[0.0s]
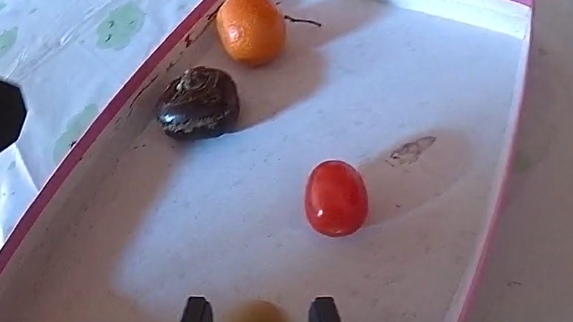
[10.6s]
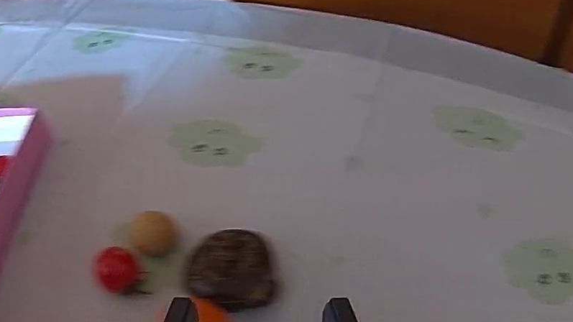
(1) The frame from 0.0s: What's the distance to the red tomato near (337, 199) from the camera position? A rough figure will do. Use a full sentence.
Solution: From where the picture was taken, the red tomato near (337, 199) is about 169 millimeters away.
